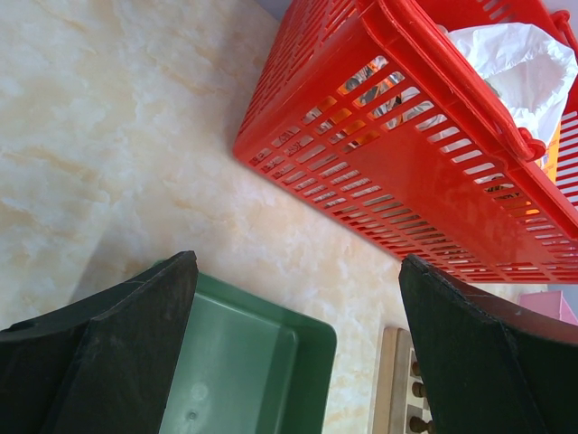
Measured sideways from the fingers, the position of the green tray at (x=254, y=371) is 3.8 cm to the left.
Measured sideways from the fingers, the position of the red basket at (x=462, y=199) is 15.0 cm to the right.
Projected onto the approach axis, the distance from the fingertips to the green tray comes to 2.0 cm.
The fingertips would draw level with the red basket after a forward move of 13.6 cm.
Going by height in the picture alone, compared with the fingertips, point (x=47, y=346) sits lower.
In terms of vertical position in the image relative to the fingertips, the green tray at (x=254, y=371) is further down.
